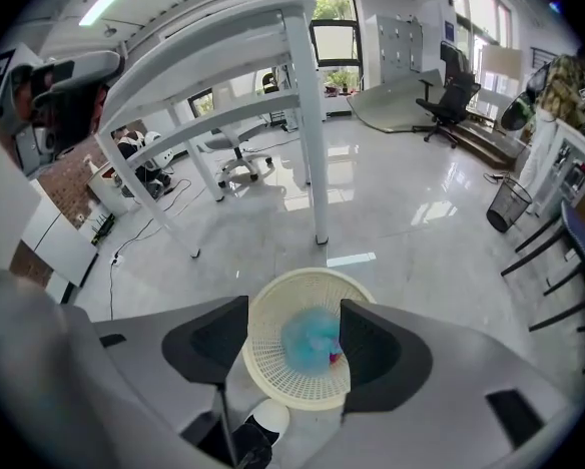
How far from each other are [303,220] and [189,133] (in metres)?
0.64

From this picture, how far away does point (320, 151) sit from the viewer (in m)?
0.39

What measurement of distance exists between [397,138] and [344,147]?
0.76 meters

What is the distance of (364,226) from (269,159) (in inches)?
44.08

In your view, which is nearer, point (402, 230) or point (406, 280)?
point (406, 280)

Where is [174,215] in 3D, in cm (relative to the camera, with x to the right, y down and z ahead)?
(-104.4, -15.5, 114.0)

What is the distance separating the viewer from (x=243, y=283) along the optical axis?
0.65 meters

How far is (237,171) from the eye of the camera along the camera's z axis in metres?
1.40

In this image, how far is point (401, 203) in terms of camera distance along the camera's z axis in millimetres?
771

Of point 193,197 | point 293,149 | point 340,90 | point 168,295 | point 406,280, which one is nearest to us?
point 406,280

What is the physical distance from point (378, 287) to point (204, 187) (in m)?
1.59

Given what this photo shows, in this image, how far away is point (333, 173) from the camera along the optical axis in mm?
1079

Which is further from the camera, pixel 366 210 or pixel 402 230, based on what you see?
pixel 366 210

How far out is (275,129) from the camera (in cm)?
229.4

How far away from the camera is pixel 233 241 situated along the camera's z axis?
2.688ft

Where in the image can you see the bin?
(276, 385)

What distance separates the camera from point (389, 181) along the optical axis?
0.92 metres

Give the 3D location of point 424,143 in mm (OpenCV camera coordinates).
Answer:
(1536, -1036, 1254)
